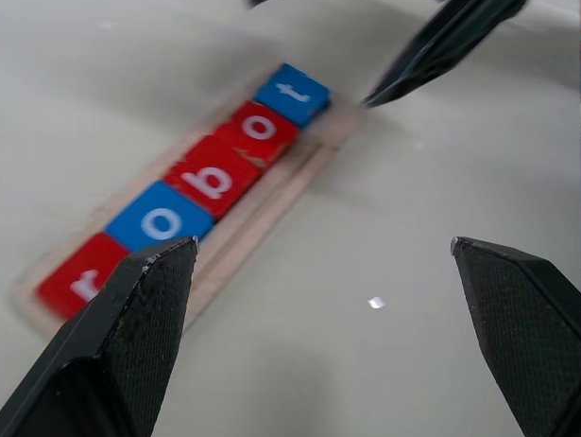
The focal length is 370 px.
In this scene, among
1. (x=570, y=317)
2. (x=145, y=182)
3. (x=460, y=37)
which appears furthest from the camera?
(x=145, y=182)

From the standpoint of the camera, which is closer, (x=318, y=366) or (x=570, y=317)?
(x=570, y=317)

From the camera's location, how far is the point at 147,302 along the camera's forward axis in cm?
7.0

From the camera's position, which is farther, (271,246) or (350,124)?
(350,124)

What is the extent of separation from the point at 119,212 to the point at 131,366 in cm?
11.5

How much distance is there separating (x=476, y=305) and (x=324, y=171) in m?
0.112

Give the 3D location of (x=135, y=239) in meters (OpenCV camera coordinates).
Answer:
(-0.063, 0.009, 0.151)

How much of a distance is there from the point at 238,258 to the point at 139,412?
9.5 centimetres

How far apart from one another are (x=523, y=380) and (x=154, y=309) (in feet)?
0.240

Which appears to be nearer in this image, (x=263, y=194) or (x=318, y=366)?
(x=318, y=366)

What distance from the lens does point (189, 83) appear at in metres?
0.206

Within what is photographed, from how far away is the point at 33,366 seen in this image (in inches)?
2.19

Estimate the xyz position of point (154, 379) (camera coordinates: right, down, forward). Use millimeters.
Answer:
(-26, 31, 71)

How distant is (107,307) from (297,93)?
0.548 ft

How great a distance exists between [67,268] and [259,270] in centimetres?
7.5

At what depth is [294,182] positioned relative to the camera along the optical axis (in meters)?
0.181

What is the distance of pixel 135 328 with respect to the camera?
0.065m

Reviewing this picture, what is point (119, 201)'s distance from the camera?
16.6 cm

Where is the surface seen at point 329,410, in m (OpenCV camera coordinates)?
(0.014, 0.070, 0.135)

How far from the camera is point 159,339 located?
2.93 inches

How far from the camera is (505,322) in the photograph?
7.7 cm

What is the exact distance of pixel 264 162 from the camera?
0.179 m

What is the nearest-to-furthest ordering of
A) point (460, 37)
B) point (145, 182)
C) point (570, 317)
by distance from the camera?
point (570, 317), point (460, 37), point (145, 182)
